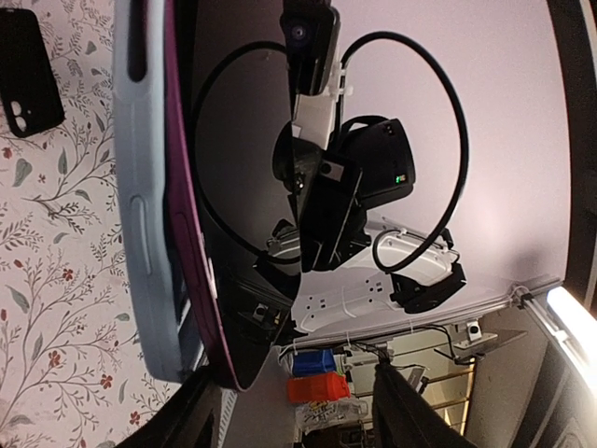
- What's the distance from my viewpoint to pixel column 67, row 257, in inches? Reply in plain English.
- Pixel column 67, row 257 appears at a camera distance of 10.7in.
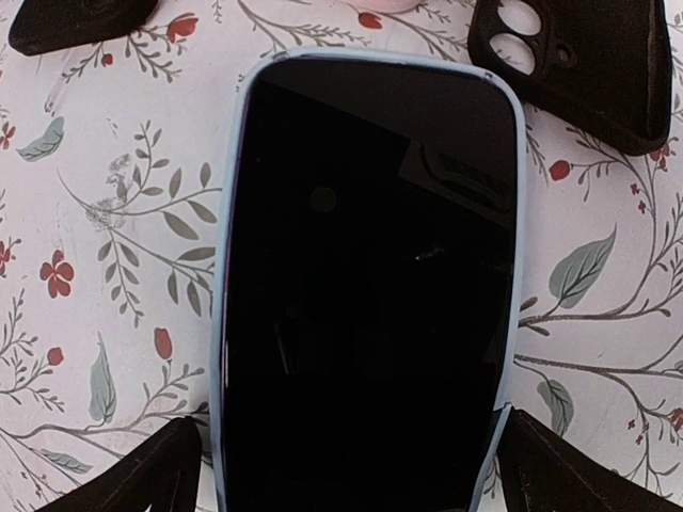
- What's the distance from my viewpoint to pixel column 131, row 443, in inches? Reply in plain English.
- Pixel column 131, row 443 appears at a camera distance of 3.8in.
